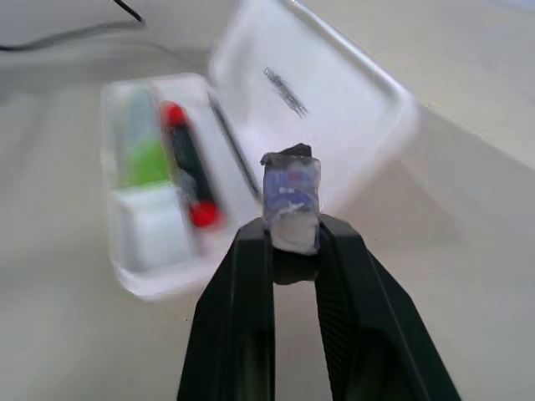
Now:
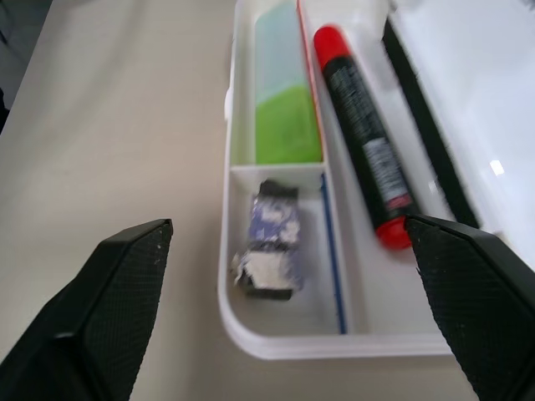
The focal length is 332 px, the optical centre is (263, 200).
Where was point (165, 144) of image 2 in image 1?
[56, 193]
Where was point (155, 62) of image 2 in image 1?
[39, 140]
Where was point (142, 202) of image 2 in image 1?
[44, 234]
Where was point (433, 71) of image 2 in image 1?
[229, 117]
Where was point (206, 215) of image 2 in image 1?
[93, 230]
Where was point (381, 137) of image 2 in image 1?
[202, 160]
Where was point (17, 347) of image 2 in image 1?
on the gripper
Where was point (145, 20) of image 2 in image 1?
[25, 111]
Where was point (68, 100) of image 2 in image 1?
out of view
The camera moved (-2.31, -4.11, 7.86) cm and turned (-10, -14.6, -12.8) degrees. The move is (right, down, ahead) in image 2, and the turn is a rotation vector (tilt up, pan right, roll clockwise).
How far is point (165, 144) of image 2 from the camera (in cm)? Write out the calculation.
Same point in image 1: (56, 193)
Lens distortion: small
Corrected for the turn = (56, 193) rotated by (10, 14.6, 12.8) degrees = (167, 105)
Parallax in y = 105 - 144 = -39 px
Pixels from centre = 105 - 200 = -95 px
Depth = (focal length * move down - pixels from centre * move ahead) / parallax = (332 * (-4.11) - (-95) * 7.86) / (-39) = (-1364.52 - (-746.7)) / (-39) = -617.82 / (-39) = 15.8 cm
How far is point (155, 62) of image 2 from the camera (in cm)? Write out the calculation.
Same point in image 1: (39, 140)
Lens distortion: small
Corrected for the turn = (39, 140) rotated by (10, 14.6, 12.8) degrees = (160, 52)
Parallax in y = 52 - 62 = -10 px
Pixels from centre = 52 - 200 = -148 px
Depth = (focal length * move down - pixels from centre * move ahead) / parallax = (332 * (-4.11) - (-148) * 7.86) / (-10) = (-1364.52 - (-1163.28)) / (-10) = -201.24 / (-10) = 20.1 cm
